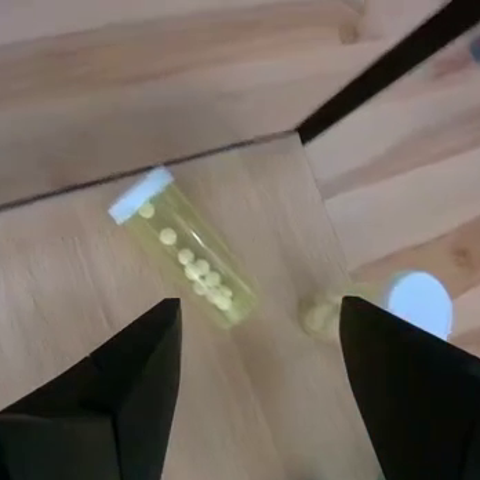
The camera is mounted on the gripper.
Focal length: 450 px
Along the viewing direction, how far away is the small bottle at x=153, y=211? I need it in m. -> 0.178 m
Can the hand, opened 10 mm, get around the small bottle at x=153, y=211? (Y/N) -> N
